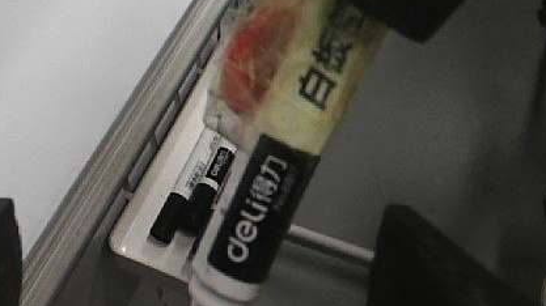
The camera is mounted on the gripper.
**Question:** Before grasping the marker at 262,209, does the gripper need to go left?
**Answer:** No

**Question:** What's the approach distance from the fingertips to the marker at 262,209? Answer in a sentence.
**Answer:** That'd be 16 mm.

